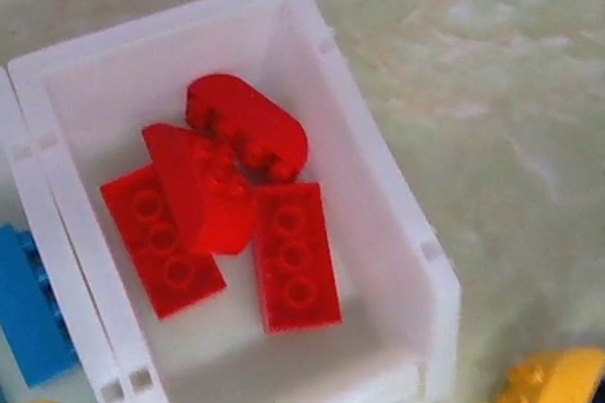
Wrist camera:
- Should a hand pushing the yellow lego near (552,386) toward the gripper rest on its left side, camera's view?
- no
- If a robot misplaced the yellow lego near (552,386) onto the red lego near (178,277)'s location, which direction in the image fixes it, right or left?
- right
